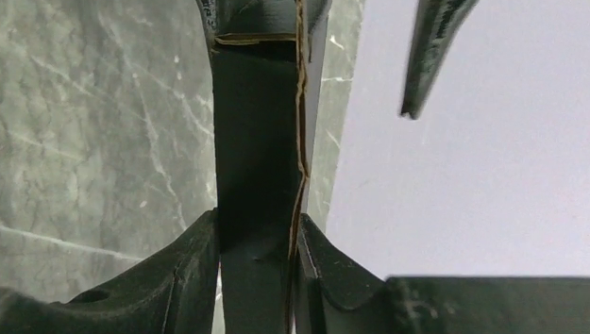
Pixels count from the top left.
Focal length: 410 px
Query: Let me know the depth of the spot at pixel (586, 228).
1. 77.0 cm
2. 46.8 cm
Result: 2. 46.8 cm
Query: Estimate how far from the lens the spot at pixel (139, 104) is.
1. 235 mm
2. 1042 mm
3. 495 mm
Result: 1. 235 mm
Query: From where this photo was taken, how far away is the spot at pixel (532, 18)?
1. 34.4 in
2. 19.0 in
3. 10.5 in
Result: 2. 19.0 in
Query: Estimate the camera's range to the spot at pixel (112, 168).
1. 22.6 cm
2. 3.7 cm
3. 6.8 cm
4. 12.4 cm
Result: 1. 22.6 cm
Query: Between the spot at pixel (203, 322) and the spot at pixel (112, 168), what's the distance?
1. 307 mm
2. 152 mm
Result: 2. 152 mm
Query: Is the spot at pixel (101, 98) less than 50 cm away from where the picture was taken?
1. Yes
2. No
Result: 1. Yes
